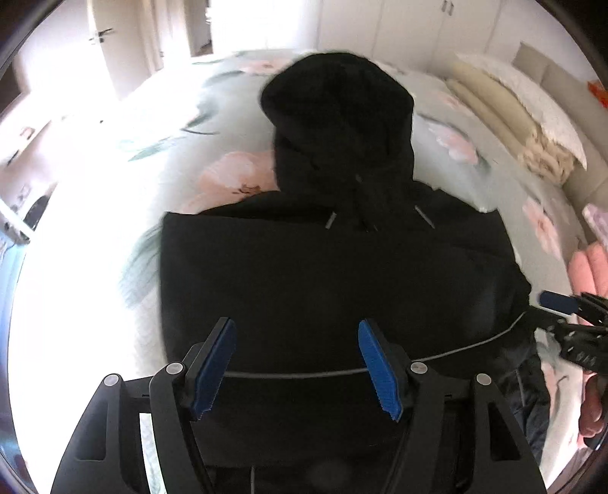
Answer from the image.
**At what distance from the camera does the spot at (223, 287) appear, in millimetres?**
Roughly 207 mm

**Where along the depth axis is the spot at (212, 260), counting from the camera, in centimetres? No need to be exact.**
Roughly 22 cm

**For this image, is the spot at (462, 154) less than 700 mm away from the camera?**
Yes

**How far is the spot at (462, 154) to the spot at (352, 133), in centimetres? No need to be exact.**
Roughly 34 cm

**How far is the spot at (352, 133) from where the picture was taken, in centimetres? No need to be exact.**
Roughly 30 cm

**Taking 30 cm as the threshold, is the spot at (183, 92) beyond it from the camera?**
Yes

